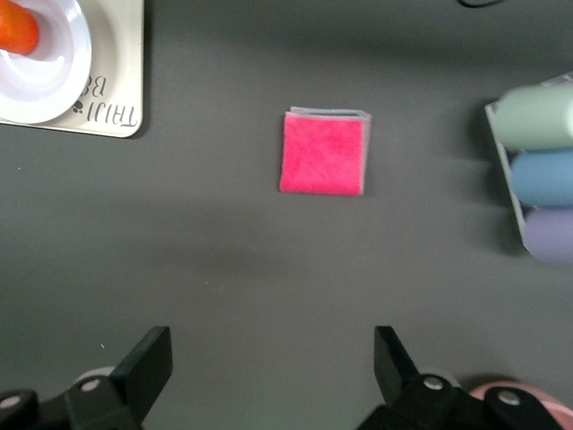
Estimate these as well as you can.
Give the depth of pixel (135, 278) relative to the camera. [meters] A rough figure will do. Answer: Approx. 0.59 m.
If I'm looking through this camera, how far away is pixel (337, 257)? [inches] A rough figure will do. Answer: Approx. 22 in.
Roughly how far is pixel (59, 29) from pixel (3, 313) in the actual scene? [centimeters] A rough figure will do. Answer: Approx. 50 cm.
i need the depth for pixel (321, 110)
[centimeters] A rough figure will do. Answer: Approx. 50 cm.
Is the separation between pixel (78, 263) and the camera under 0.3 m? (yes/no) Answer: No.
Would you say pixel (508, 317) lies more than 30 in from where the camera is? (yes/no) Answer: No.
